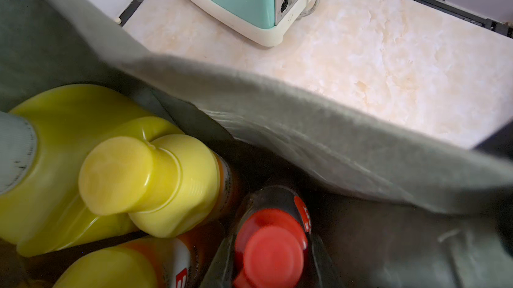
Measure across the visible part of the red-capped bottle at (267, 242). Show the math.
Physical size ~ 2.6 cm
Edge pixels: (236, 236), (306, 251)
Size in the image = sqrt((306 - 236)**2 + (251 - 236)**2) = 72 px
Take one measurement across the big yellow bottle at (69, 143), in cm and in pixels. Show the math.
Physical size ~ 7.8 cm
Edge pixels: (58, 87), (89, 241)
Size in the image = sqrt((89 - 58)**2 + (241 - 87)**2) = 157 px
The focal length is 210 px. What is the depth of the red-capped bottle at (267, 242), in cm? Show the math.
Distance from the camera = focal length * physical size / size in the image = 210 * 2.6 / 72 = 7.6 cm
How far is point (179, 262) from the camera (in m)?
0.133
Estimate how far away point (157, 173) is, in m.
0.079
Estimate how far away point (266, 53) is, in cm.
36.3
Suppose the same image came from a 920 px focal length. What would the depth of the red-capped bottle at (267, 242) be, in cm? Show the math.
Distance from the camera = focal length * physical size / size in the image = 920 * 2.6 / 72 = 33.2 cm
